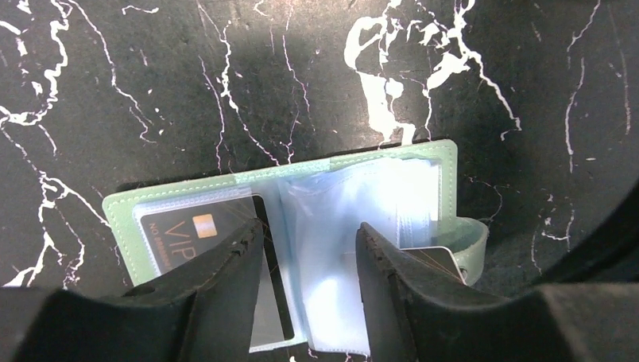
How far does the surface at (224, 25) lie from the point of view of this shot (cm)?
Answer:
13.3 cm
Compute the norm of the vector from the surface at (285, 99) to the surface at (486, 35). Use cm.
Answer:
8.7 cm
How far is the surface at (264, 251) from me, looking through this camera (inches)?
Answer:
6.5 in
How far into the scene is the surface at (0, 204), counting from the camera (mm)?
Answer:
149 mm
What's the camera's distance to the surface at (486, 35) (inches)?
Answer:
5.6 in
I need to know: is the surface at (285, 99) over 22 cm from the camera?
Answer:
No
